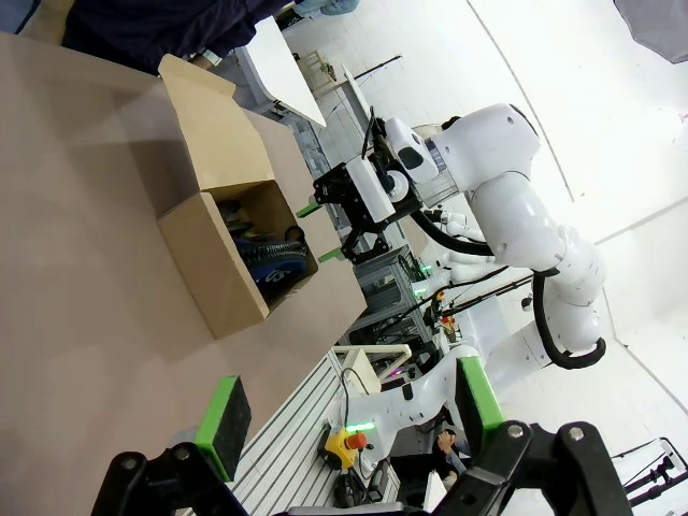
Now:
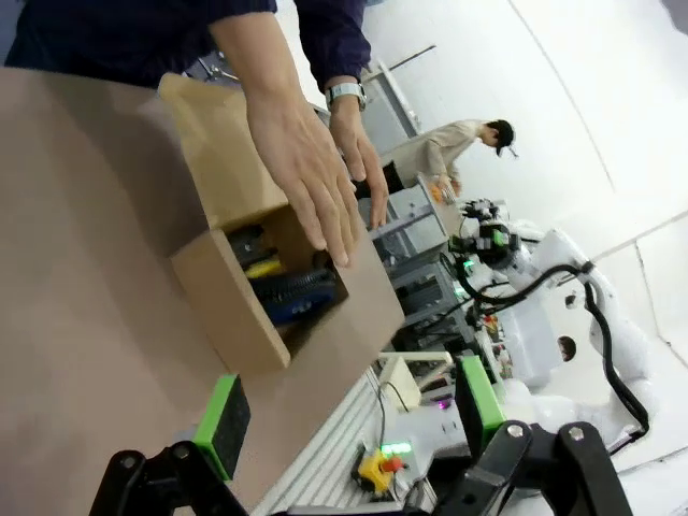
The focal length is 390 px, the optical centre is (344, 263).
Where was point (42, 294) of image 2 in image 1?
[47, 235]
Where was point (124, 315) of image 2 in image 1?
[118, 264]
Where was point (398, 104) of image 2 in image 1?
[362, 111]
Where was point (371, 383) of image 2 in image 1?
[335, 368]
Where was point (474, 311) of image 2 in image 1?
[432, 312]
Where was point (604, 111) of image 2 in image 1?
[564, 123]
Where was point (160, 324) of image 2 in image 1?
[150, 276]
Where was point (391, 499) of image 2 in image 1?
[358, 479]
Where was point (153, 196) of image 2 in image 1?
[145, 164]
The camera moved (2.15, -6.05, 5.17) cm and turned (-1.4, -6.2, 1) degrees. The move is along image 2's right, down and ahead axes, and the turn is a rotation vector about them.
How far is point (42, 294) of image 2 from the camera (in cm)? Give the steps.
Same point in image 1: (47, 235)
Lens distortion: too large to triangulate
Depth ≈ 28.9 cm
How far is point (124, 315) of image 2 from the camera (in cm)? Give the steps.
Same point in image 1: (118, 264)
Lens distortion: too large to triangulate
Depth ≈ 36.9 cm
